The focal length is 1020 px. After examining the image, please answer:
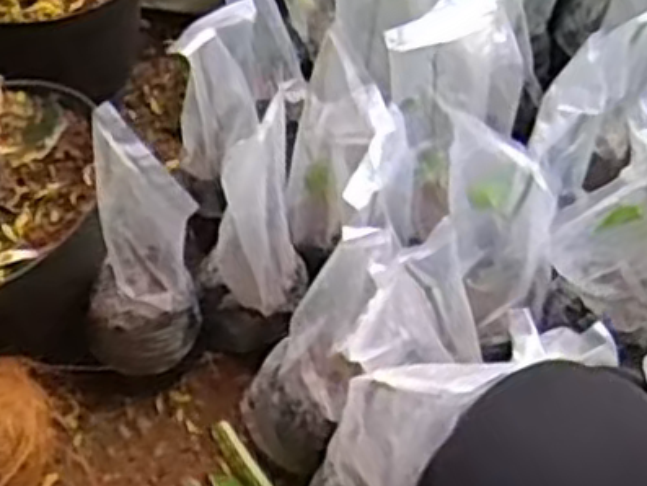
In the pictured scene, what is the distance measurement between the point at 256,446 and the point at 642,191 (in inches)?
14.18

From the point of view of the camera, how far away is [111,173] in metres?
0.76

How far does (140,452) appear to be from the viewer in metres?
0.85

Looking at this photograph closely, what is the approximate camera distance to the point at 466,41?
2.781ft

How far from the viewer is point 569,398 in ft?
1.26

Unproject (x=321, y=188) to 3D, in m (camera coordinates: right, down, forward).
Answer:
(-0.001, -0.047, 0.870)

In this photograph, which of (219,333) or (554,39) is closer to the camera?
(219,333)

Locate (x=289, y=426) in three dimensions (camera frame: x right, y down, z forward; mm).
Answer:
(-26, 138, 798)

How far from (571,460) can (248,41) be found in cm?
64.1

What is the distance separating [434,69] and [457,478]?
19.09 inches

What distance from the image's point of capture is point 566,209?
878 mm

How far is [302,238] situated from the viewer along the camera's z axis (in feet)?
2.86

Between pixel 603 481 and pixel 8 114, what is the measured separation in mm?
692

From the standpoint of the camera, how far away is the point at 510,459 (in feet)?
1.25

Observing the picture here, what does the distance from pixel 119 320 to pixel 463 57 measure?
0.35 m

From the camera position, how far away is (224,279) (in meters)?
0.85

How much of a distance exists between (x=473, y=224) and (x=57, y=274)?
335 mm

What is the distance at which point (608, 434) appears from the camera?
375 mm

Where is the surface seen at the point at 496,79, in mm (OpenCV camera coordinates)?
(152, -144, 885)
